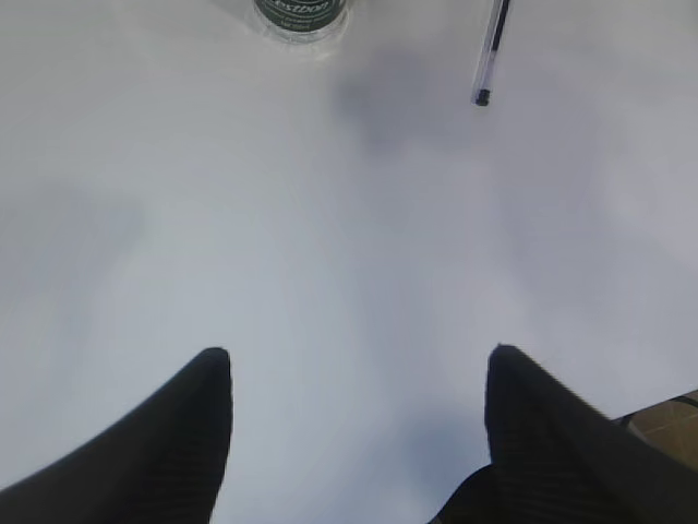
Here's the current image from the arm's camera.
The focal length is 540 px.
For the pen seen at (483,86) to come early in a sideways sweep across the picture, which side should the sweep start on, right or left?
right
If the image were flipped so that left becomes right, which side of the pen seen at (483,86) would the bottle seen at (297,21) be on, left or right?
right
